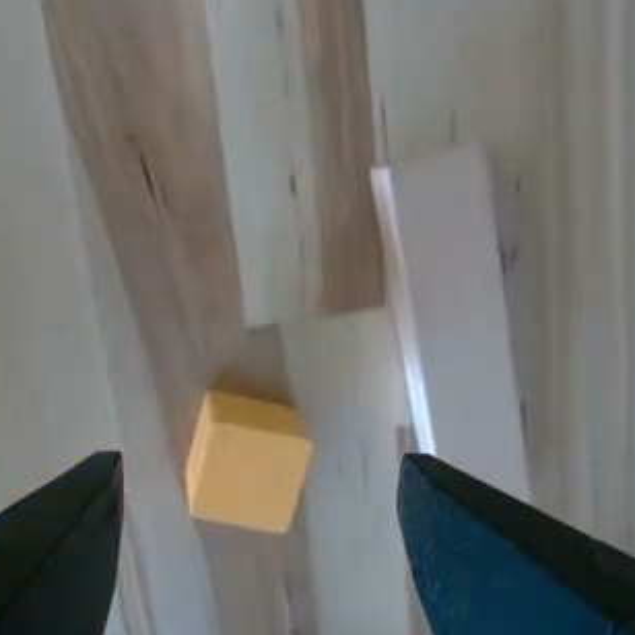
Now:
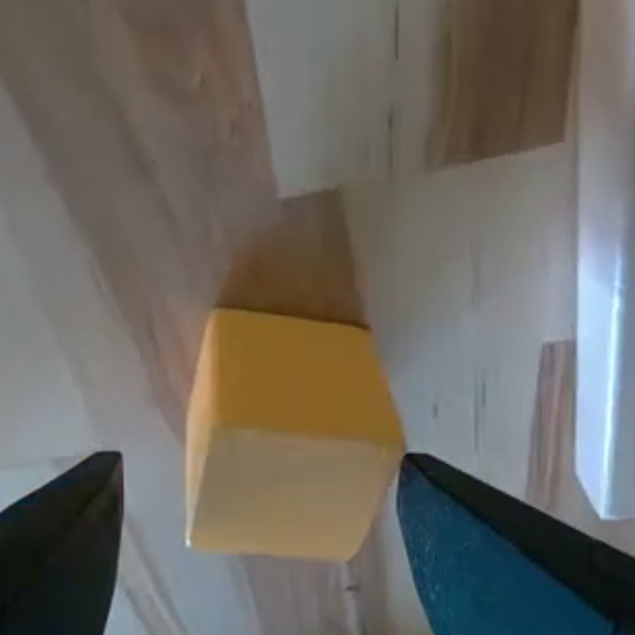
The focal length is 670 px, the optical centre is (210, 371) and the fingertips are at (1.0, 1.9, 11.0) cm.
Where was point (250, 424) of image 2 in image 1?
[232, 421]
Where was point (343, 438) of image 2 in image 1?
[284, 435]
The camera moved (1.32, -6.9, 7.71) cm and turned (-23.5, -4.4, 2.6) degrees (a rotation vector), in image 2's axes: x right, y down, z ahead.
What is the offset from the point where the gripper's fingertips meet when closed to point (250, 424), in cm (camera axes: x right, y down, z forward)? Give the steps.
Same point in image 1: (232, 421)
Lens distortion: small
With the camera's turn undone = (232, 421) rotated by (23.5, 4.4, -2.6) degrees = (283, 134)
Shift in y = 134 − 424 = -290 px
Pixels from centre = 134 − 371 = -237 px
Depth = (focal length × move down − pixels from centre × move ahead) ÷ shift = (670 × (-6.9) − (-237) × 7.71) ÷ (-290) = (-4623 − (-1827.27)) ÷ (-290) = -2795.73 ÷ (-290) = 9.6 cm
Right of the camera = (x − centre x) × depth ÷ focal length = (250 − 210) × 9.6 ÷ 670 = 0.6 cm
Down from the camera = (y − centre y) × depth ÷ focal length = (424 − 371) × 9.6 ÷ 670 = 0.8 cm
Offset = (right, down, depth) − fingertips = (0.6, 0.8, 9.6) − (1.0, 1.9, 11.0) = (-0.4, -1.1, -1.4) cm
Between the fingers? maybe
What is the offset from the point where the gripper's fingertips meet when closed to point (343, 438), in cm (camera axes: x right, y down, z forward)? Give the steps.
Same point in image 1: (284, 435)
Lens distortion: small
With the camera's turn undone = (284, 435) rotated by (23.5, 4.4, -2.6) degrees = (339, 147)
Shift in y = 147 − 438 = -291 px
Pixels from centre = 147 − 371 = -224 px
Depth = (focal length × move down − pixels from centre × move ahead) ÷ shift = (670 × (-6.9) − (-224) × 7.71) ÷ (-291) = (-4623 − (-1727.04)) ÷ (-291) = -2895.96 ÷ (-291) = 10.0 cm
Right of the camera = (x − centre x) × depth ÷ focal length = (343 − 210) × 10.0 ÷ 670 = 2.0 cm
Down from the camera = (y − centre y) × depth ÷ focal length = (438 − 371) × 10.0 ÷ 670 = 1.0 cm
Offset = (right, down, depth) − fingertips = (2.0, 1.0, 10.0) − (1.0, 1.9, 11.0) = (1.0, -0.9, -1.0) cm
Between the fingers? maybe
